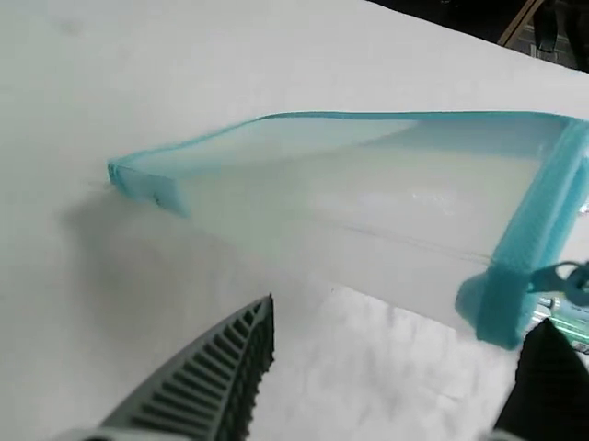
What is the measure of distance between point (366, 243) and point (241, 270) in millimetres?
80

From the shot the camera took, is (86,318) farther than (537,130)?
No

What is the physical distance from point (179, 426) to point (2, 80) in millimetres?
314

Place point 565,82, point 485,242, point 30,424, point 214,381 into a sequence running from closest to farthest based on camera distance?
1. point 214,381
2. point 30,424
3. point 485,242
4. point 565,82

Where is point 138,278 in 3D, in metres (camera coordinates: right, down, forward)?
(-0.090, 0.032, 0.241)

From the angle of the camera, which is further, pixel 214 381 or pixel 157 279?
pixel 157 279

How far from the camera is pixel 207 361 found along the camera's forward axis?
9.9cm

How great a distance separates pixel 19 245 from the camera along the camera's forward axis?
24.4 centimetres

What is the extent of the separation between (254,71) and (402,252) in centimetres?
17.3

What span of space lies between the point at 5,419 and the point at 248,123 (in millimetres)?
221

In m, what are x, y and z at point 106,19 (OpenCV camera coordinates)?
(-0.146, -0.159, 0.324)

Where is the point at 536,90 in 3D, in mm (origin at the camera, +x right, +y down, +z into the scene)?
(189, -105, 326)

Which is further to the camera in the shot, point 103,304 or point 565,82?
point 565,82

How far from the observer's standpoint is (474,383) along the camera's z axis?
0.23 meters

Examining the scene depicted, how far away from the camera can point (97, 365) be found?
0.22m

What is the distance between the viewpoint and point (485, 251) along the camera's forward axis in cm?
26.3

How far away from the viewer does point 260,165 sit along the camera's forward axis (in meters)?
0.28

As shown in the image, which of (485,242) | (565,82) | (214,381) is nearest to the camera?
(214,381)

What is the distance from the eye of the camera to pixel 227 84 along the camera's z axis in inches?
12.05

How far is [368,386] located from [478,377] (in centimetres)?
6.2

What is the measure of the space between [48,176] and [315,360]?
0.20m

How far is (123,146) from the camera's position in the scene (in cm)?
27.7

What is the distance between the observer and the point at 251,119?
29.4 centimetres
